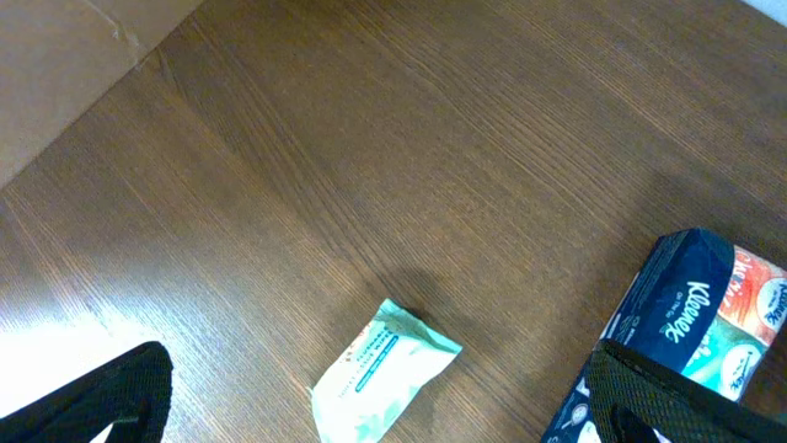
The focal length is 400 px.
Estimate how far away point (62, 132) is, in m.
0.42
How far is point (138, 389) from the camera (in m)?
0.07
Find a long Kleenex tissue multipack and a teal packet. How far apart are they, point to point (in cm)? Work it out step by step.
Long Kleenex tissue multipack: pixel (697, 318), depth ≈ 25.8 cm
Teal packet: pixel (397, 355), depth ≈ 28.8 cm
Difference in the image plane ≈ 19.8 cm
Depth difference = 28.8 − 25.8 = 3.0 cm
Straight-line distance = √(difference in the image plane² + depth difference²) = √(19.8² + 3.0²) = 20.0 cm
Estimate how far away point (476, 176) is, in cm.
35.6
